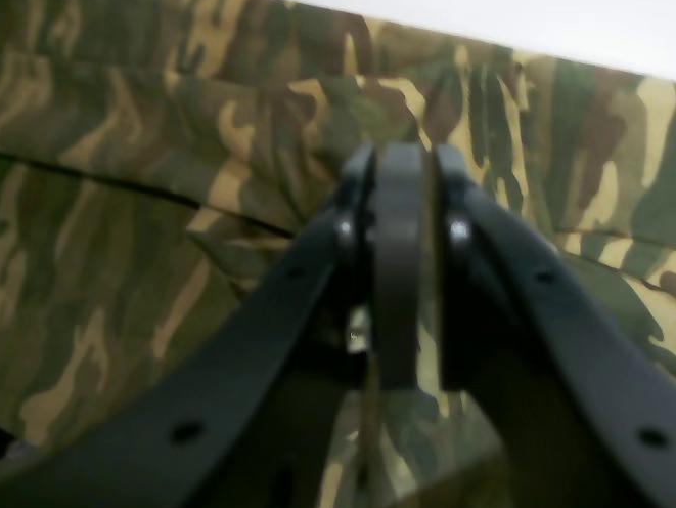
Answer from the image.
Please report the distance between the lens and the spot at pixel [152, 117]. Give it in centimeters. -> about 27.9cm
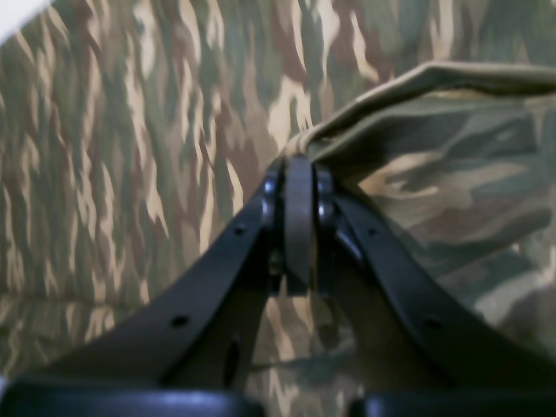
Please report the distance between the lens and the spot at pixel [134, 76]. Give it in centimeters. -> about 28.7cm
